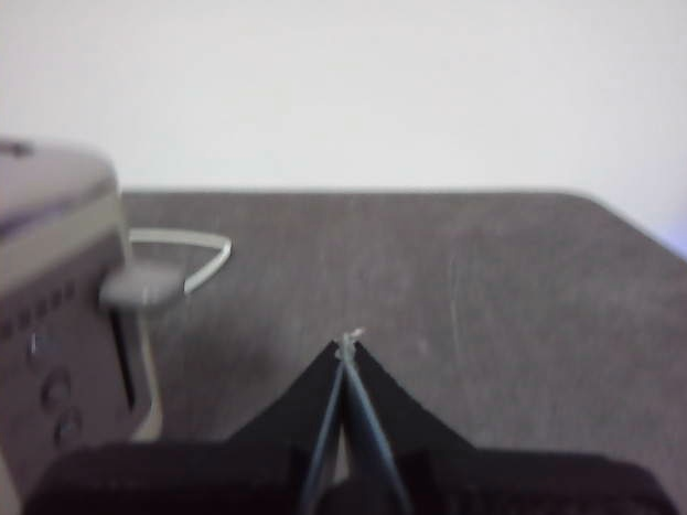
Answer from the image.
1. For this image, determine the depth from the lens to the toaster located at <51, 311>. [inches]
7
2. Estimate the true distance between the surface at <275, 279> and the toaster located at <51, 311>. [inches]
12
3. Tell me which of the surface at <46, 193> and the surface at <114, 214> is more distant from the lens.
surface at <114, 214>
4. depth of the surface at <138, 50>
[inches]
27
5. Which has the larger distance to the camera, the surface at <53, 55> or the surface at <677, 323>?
surface at <53, 55>
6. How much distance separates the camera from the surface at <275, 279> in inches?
20
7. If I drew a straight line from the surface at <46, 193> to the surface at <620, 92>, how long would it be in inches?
30
